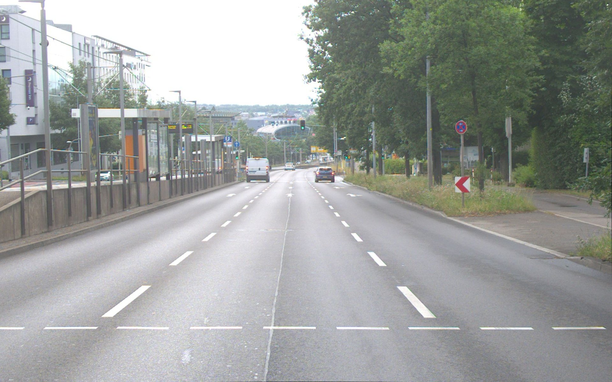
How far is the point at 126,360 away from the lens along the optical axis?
29.1 feet

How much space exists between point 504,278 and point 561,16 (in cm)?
3566

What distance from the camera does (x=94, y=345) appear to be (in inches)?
376

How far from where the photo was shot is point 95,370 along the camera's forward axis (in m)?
8.41

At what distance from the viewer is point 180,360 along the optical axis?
8.78m

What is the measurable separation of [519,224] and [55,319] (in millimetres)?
19865

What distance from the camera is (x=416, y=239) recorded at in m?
23.9

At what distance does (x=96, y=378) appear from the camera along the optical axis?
803 cm

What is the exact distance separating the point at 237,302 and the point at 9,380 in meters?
4.84

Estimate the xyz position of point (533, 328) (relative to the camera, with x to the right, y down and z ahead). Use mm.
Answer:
(2254, 1380, 10743)

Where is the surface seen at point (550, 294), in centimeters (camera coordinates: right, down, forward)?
(309, 134, 1367)

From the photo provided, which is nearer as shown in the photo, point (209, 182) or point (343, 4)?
point (343, 4)

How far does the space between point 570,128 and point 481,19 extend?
39.2 ft

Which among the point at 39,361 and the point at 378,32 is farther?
the point at 378,32

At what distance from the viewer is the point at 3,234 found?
19.9 m

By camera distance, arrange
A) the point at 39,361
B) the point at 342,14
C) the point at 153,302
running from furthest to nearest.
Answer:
the point at 342,14, the point at 153,302, the point at 39,361

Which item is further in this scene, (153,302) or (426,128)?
(426,128)

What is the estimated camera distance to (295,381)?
26.4 feet

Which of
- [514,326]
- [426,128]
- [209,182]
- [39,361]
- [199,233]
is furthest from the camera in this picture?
[209,182]

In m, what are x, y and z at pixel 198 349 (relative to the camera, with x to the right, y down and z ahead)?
(-0.90, 1.38, 9.38)

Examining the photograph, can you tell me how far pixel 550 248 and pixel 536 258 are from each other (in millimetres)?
1840

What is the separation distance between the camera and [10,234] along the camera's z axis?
2060cm

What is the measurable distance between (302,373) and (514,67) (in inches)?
1123
